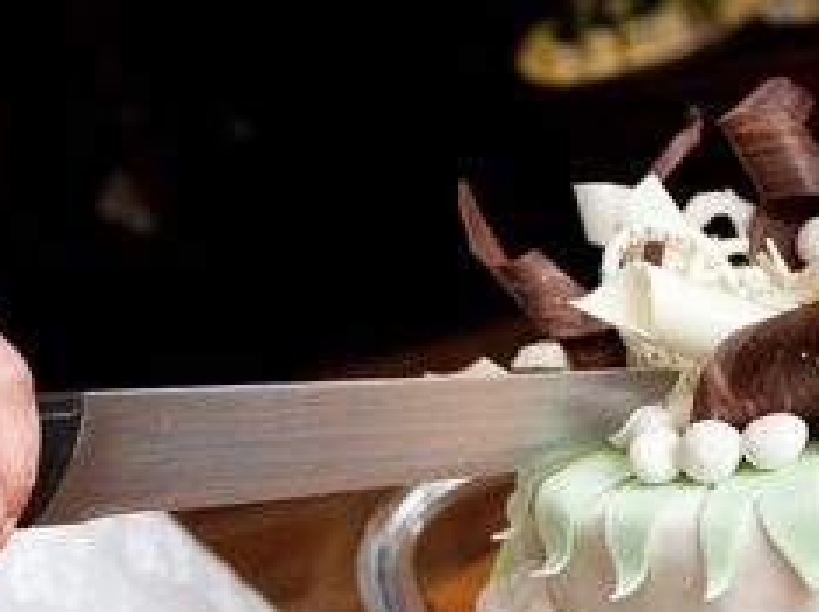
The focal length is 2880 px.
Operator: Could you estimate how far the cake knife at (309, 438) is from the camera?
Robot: 91.8 centimeters
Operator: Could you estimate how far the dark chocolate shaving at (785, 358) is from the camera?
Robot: 88.6 centimeters
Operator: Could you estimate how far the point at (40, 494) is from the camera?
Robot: 89.4 centimeters
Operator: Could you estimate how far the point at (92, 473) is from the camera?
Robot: 89.6 centimeters
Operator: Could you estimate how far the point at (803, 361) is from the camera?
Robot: 88.7 centimeters
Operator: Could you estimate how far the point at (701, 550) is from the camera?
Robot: 87.6 centimeters
